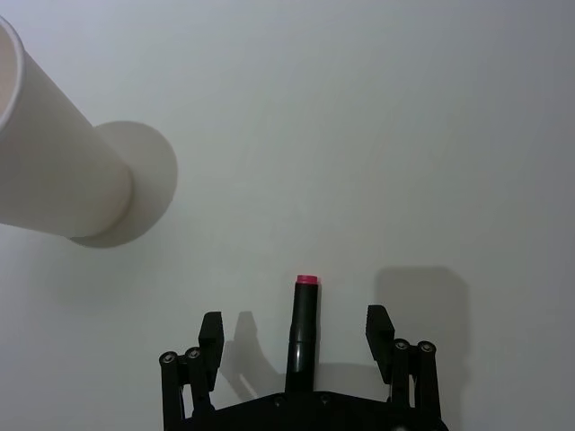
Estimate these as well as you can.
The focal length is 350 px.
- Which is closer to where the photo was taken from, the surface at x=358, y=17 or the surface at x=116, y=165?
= surface at x=116, y=165
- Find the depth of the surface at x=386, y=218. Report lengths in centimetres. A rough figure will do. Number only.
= 22
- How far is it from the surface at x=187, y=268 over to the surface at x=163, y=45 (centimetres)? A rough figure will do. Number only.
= 16
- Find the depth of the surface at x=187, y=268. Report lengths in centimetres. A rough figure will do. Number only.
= 22
